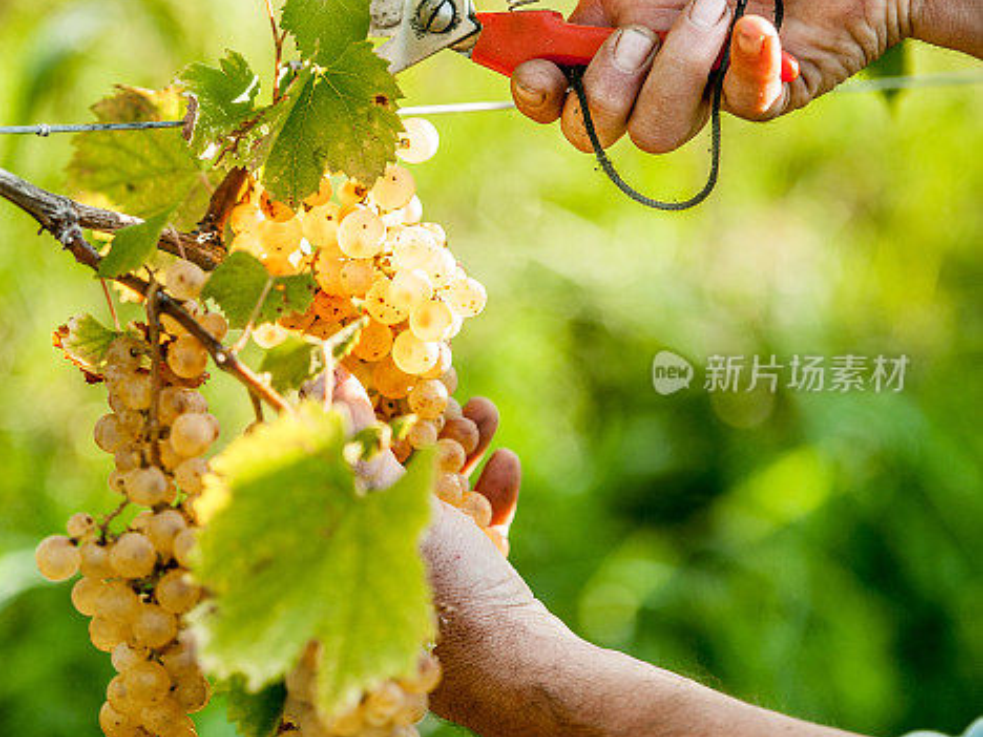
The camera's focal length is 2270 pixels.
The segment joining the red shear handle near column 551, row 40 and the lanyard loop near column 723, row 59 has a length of 7 centimeters.
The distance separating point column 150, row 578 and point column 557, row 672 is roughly 17 centimeters.
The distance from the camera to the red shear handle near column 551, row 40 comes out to 92 centimeters.
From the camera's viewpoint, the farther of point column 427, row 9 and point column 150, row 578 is point column 427, row 9.
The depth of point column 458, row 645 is 83 centimeters.
